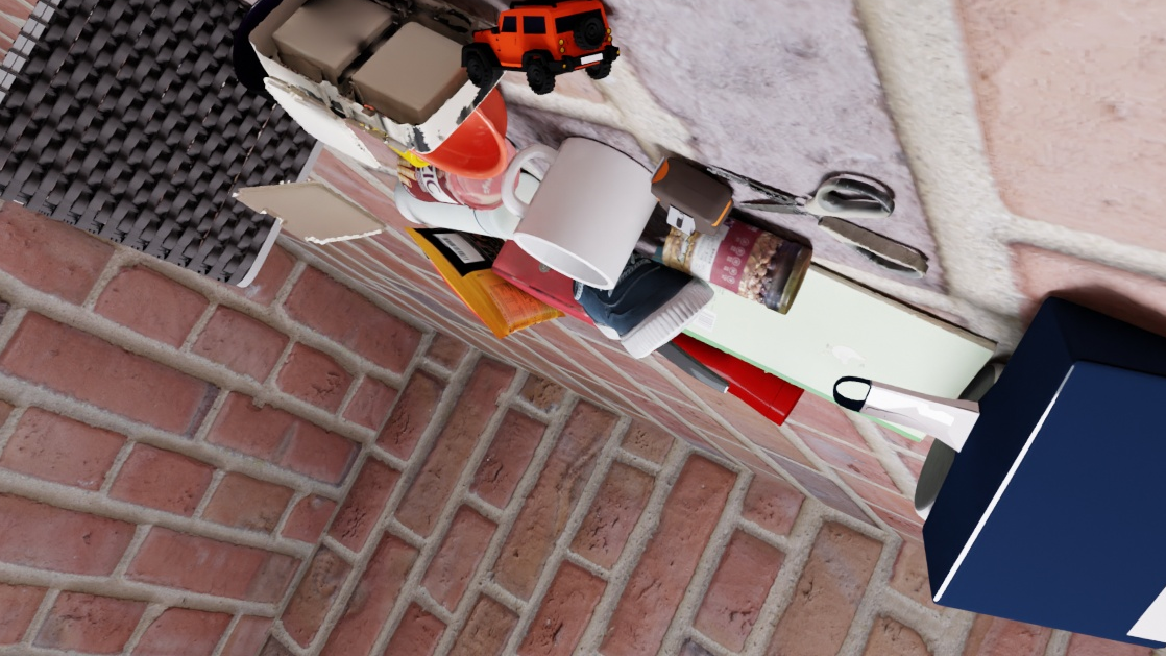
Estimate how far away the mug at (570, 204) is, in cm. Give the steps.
Edge pixels: (506, 173), (639, 239)
True size across the line of sight ≈ 11.9 cm
Apparent size = √((639 − 506)² + (239 − 173)²) = 148 px
Focal length ≈ 960 px
Distance from the camera = focal length × true size / apparent size = 960 × 11.9 / 148 = 77.2 cm
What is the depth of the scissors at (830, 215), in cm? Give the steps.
Edge pixels: (705, 166), (929, 258)
True size across the line of sight ≈ 16.3 cm
Apparent size = √((929 − 705)² + (258 − 166)²) = 242 px
Distance from the camera = focal length × true size / apparent size = 960 × 16.3 / 242 = 64.7 cm
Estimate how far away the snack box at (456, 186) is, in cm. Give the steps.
Edge pixels: (397, 171), (517, 153)
True size across the line of sight ≈ 11.2 cm
Apparent size = √((517 − 397)² + (171 − 153)²) = 121 px
Distance from the camera = focal length × true size / apparent size = 960 × 11.2 / 121 = 88.9 cm
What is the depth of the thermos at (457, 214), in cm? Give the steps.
Edge pixels: (393, 200), (538, 188)
True size across the line of sight ≈ 15.3 cm
Apparent size = √((538 − 393)² + (200 − 188)²) = 145 px
Distance from the camera = focal length × true size / apparent size = 960 × 15.3 / 145 = 101.3 cm
